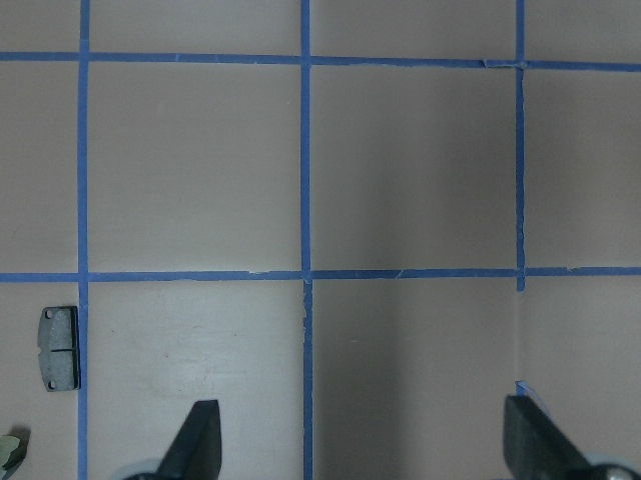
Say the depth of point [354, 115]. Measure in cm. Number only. 52
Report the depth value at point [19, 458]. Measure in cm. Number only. 48
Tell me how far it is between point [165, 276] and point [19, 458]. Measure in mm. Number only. 237
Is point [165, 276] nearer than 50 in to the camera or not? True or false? true
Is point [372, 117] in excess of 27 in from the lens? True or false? false
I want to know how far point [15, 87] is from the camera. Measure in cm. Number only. 49
